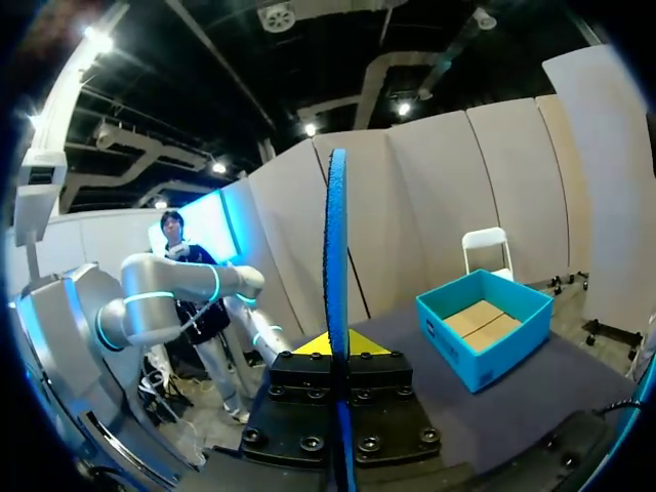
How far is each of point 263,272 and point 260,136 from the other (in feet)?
12.321

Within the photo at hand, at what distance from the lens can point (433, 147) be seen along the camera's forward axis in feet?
5.377

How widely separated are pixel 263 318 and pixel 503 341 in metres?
0.651

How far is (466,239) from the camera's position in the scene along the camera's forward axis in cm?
169.7

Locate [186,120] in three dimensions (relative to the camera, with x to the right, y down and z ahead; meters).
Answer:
(-2.776, -2.344, 2.535)

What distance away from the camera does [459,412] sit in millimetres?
340

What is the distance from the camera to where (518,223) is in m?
1.496

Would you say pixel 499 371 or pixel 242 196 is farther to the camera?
pixel 242 196

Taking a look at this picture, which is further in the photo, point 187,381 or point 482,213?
point 187,381

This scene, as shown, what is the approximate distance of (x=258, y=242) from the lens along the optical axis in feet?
6.461

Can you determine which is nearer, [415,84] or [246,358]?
[246,358]

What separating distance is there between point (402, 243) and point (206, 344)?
1760mm

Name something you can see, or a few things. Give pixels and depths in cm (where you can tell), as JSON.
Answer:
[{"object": "empty shoebox", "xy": [483, 328], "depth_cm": 57.8}, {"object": "insole", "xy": [334, 257]}]

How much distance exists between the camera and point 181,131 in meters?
2.737

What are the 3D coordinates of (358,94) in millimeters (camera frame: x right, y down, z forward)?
(353, -3488, 3851)

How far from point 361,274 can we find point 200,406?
2.115 metres

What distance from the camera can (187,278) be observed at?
0.403m

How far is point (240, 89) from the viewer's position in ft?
8.490
